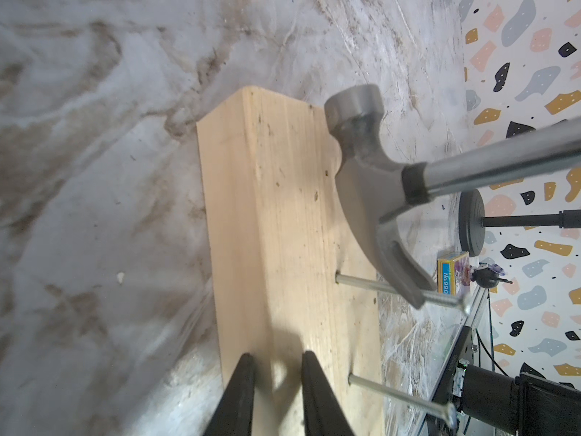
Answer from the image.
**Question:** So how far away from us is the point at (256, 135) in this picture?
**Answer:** Its depth is about 86 mm.

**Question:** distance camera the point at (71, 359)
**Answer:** Somewhere near 75 mm.

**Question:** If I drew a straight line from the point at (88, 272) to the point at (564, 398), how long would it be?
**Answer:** Straight line: 453 mm.

